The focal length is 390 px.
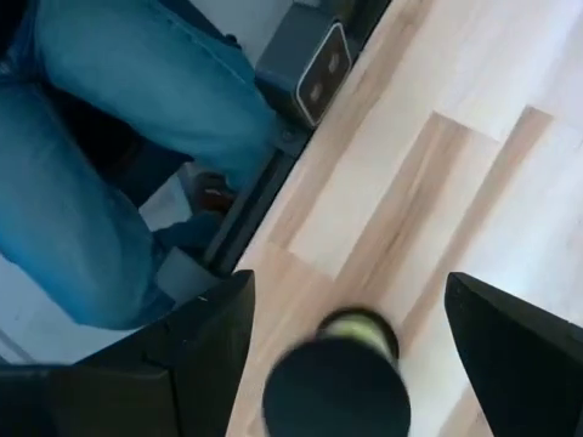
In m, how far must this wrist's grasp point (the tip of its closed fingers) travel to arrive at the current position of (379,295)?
0.11

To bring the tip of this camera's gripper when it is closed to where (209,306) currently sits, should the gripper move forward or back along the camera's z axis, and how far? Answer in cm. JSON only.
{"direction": "back", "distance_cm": 2.6}

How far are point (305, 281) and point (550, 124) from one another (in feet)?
0.52

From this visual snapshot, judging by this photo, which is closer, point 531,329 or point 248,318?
point 531,329

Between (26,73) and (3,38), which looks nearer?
(3,38)

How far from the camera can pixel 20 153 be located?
508mm

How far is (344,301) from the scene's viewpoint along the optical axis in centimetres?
21.7

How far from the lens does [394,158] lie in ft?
0.72

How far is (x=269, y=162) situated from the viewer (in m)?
0.24

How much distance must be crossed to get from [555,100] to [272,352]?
20.8 centimetres

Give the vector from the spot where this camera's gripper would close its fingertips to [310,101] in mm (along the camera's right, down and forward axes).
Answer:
(-7, -79, 92)

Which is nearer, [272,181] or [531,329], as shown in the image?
[531,329]

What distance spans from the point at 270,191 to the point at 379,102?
3.21 inches

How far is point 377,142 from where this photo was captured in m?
0.22

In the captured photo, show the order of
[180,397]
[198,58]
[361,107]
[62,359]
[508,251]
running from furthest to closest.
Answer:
[62,359]
[198,58]
[361,107]
[508,251]
[180,397]

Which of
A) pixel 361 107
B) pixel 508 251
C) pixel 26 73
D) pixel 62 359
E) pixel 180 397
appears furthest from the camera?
pixel 62 359

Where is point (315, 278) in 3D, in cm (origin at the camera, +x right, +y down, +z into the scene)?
(1.4, 3.4, 22.2)

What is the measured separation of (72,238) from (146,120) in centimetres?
17.4

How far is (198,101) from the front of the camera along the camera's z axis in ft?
1.55

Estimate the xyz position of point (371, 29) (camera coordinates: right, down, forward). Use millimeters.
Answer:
(47, -112, 232)

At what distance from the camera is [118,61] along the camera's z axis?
1.556 ft

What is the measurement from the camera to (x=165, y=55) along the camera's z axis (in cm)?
46.9

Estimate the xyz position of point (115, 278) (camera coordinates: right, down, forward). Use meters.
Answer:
(-0.221, 0.076, 0.511)

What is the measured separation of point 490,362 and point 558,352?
0.02 meters

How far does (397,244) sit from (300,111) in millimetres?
88

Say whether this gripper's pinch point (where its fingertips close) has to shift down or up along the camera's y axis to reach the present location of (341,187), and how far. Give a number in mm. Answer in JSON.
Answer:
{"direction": "up", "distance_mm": 37}

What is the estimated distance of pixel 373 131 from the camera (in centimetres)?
22.4
